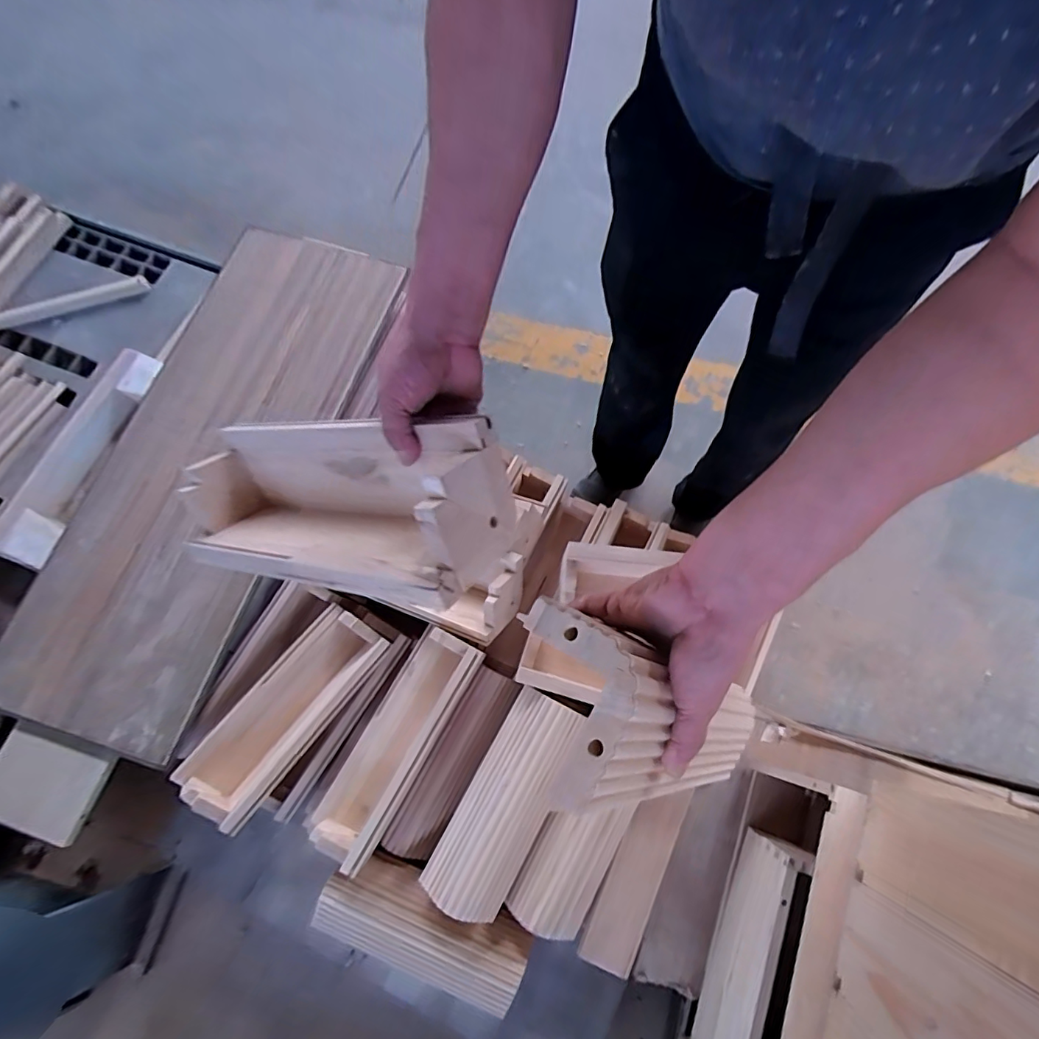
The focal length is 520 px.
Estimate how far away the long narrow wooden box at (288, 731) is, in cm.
89.5
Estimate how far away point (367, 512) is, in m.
0.459
